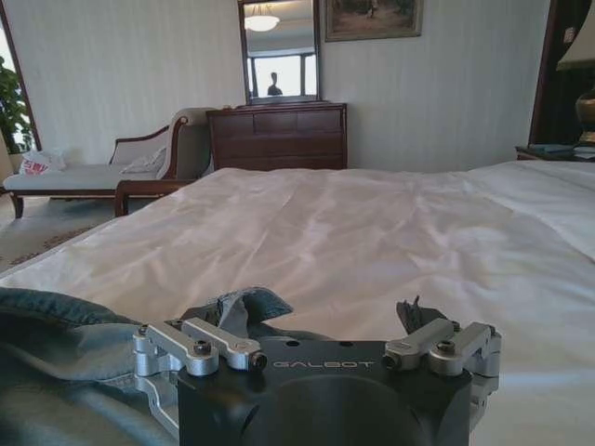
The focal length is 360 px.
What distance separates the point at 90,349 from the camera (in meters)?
0.433

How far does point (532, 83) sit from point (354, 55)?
1505 mm

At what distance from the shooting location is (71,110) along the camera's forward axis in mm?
3687

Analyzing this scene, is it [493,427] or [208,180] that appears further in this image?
[208,180]

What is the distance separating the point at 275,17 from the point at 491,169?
2566mm

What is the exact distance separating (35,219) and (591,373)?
3923 mm

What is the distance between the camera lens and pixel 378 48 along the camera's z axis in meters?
3.117

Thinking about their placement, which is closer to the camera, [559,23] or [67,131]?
[559,23]

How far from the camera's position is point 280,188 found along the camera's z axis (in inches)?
48.48

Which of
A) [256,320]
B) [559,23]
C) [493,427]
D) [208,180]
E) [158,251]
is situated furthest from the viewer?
[559,23]

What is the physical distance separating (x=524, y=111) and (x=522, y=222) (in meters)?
2.916

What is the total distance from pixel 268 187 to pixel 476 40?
2743mm

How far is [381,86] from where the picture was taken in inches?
126.46

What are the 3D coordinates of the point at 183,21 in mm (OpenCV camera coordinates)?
(-989, -1843, 3273)

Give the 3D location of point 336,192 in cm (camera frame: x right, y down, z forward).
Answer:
(14.0, -10.4, 117.8)

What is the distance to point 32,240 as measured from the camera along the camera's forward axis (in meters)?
2.756

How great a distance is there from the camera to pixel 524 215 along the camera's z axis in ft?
2.810

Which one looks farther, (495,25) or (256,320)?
(495,25)

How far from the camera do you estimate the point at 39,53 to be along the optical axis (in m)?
3.546

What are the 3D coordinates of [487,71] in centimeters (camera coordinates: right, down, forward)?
(164.7, -130.2, 304.6)

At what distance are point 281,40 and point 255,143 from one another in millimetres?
977

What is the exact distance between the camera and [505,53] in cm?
298.5

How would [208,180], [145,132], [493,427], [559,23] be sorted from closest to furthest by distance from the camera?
[493,427] → [208,180] → [559,23] → [145,132]
